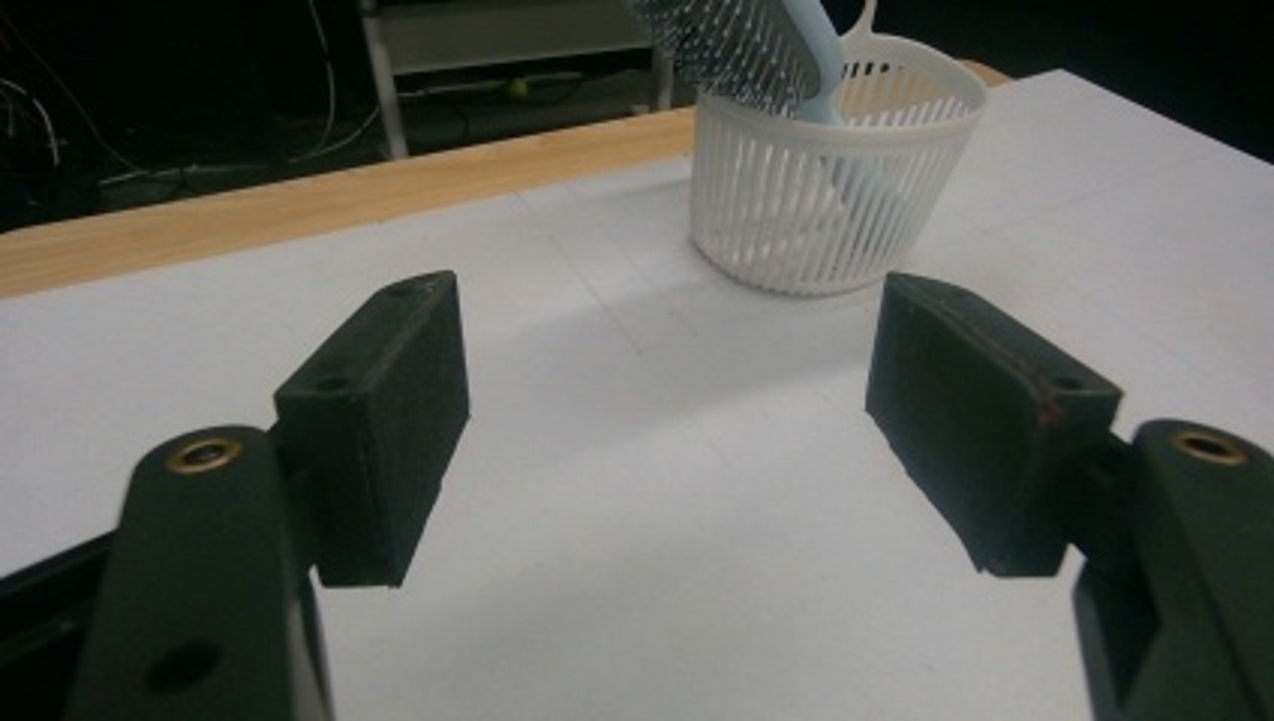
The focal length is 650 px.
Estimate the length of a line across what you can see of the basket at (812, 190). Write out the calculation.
Physical span ≈ 15.0 cm
Edge pixels: (749, 285), (877, 37)
Span in the image = √((877 − 749)² + (285 − 37)²) = 279 px
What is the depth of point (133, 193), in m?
1.50
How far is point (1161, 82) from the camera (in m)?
0.69
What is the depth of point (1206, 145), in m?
0.50
